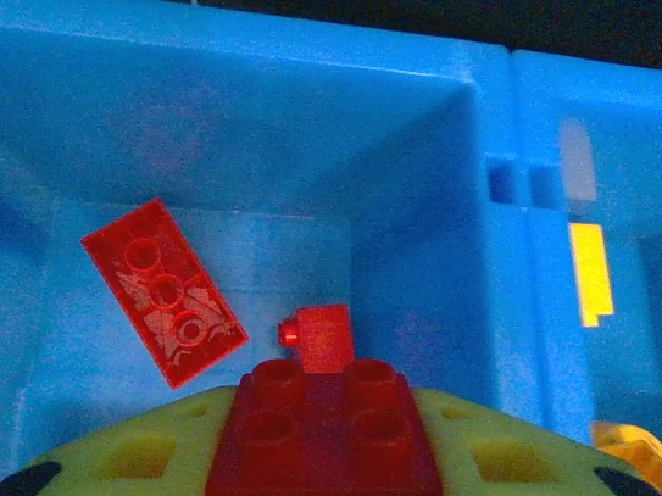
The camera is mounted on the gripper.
is the point at (466, 232) nearer to camera compared to the point at (638, 379)
Write 1 for yes and 0 for no.
1

how far is the point at (644, 406) from the point at (529, 139) in real life
(in inches)
7.0

Report the depth value at the point at (529, 139). (in inches)
4.5

Depth estimate for the point at (487, 188), please. (in inches)
4.3

Looking at this photo, what's the depth of the point at (621, 12)? (in inches)
8.4

How far does the point at (494, 194) lie from the point of view of this shot? (in inches)
4.4

How far away from the viewer does the point at (644, 406) sit? (in inches)
8.8

